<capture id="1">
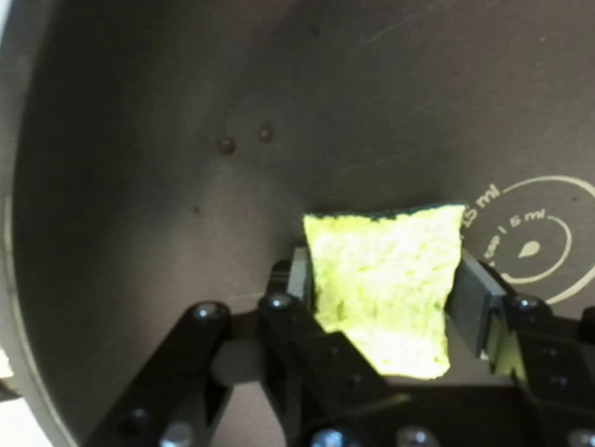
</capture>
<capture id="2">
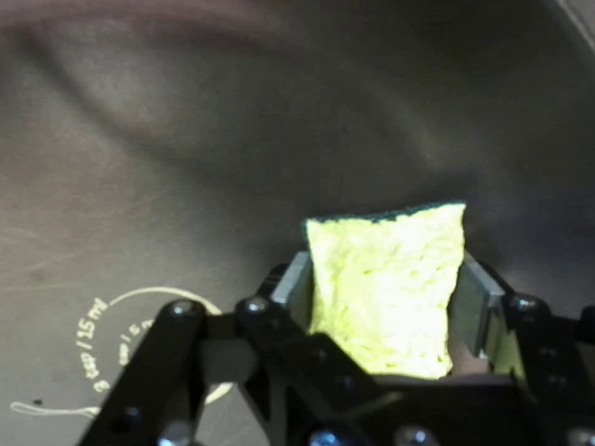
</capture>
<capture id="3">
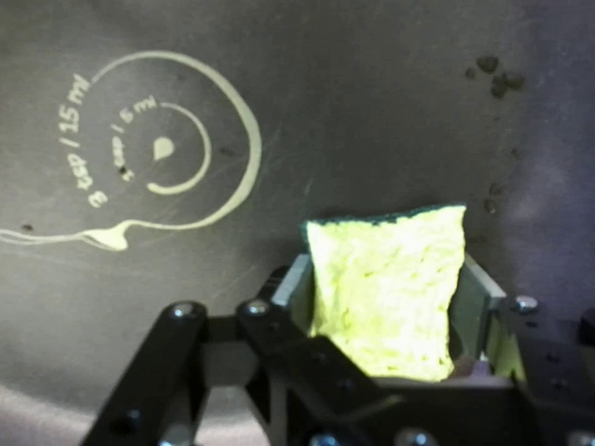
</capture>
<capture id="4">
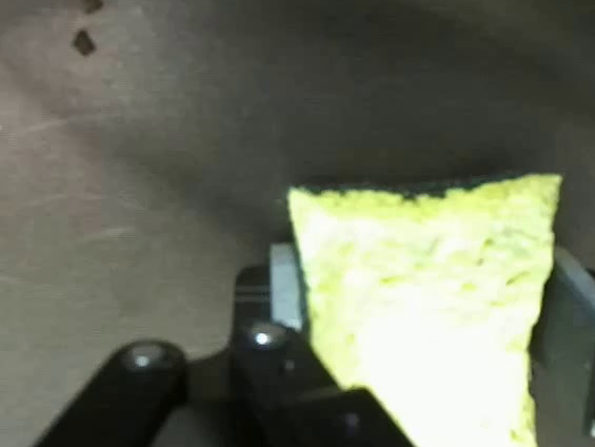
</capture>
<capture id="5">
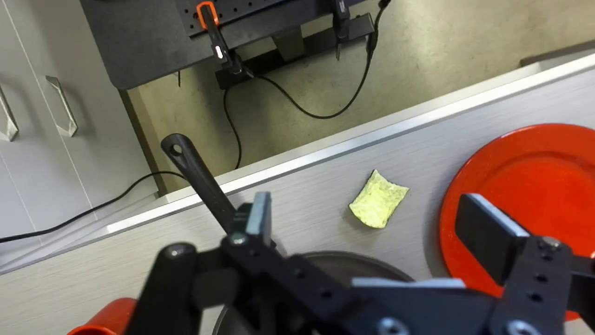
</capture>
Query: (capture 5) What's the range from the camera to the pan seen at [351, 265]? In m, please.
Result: 0.463 meters or so.
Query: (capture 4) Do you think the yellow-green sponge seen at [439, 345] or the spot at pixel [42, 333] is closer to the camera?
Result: The yellow-green sponge seen at [439, 345] is closest.
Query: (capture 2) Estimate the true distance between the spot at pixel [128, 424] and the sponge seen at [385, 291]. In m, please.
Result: I'd say 0.090 meters.
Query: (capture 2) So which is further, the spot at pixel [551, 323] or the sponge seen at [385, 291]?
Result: The sponge seen at [385, 291] is further away.
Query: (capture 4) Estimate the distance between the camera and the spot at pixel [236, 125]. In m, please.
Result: I'd say 0.157 meters.
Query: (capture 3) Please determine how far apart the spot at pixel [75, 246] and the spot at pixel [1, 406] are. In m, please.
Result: Approximately 0.078 meters.
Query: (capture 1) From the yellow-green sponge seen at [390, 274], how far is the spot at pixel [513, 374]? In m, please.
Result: approx 0.053 meters
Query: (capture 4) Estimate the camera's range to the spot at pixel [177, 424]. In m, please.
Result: Around 0.111 meters.
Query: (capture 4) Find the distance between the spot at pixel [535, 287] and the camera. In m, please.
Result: Close to 0.152 meters.
